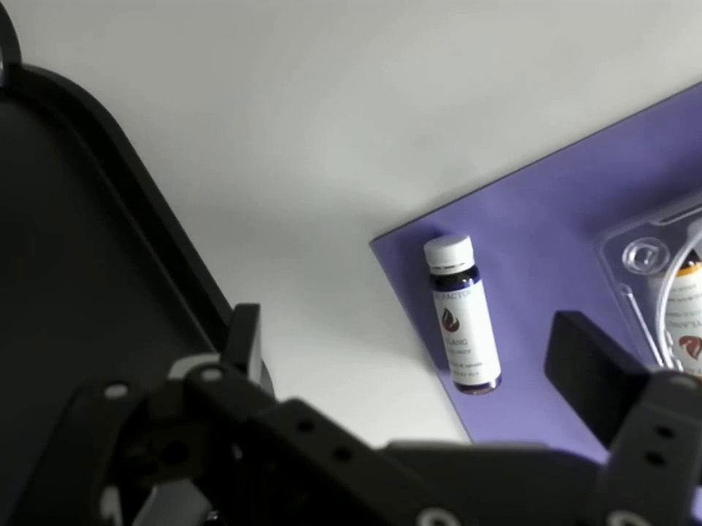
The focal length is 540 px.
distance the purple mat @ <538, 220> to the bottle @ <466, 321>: 2.3 inches
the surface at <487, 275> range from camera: 10.7 inches
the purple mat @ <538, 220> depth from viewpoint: 10.3 inches
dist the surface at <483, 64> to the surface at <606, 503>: 8.3 inches
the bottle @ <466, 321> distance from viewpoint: 9.9 inches
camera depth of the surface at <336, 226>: 10.8 inches
